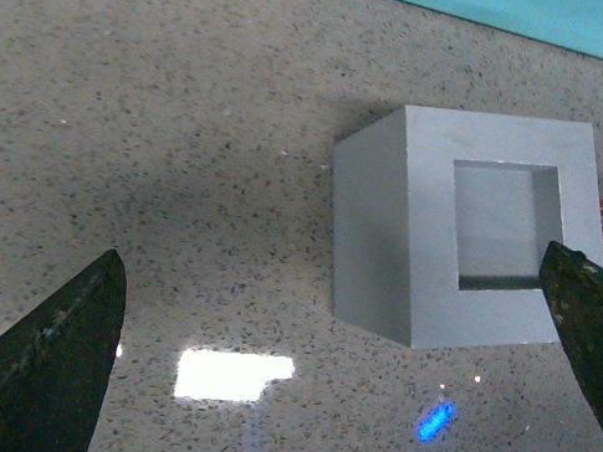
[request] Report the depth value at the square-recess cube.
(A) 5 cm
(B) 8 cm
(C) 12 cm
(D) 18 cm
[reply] D
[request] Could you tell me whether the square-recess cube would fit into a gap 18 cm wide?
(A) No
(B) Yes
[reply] B
